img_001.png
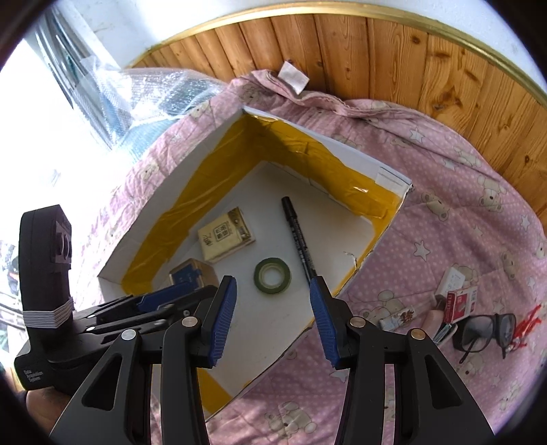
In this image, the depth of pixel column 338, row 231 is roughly 11in.
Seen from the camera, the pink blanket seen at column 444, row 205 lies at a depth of 9in.
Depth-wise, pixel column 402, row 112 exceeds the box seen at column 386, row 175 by 4in.
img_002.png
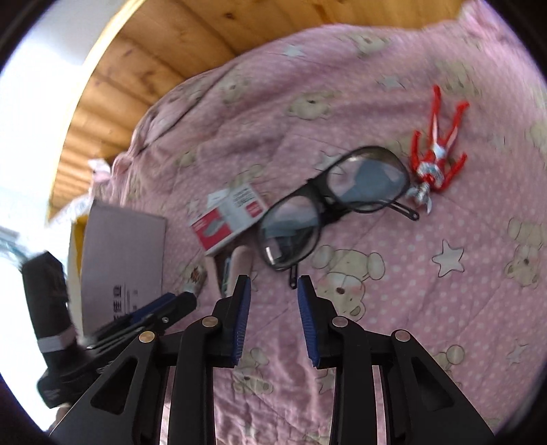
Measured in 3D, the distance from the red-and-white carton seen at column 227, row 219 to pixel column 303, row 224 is 3in.
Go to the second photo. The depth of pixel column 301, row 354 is 6in.
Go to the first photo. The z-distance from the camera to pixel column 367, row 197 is 9in.
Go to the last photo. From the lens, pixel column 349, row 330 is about 3in away.
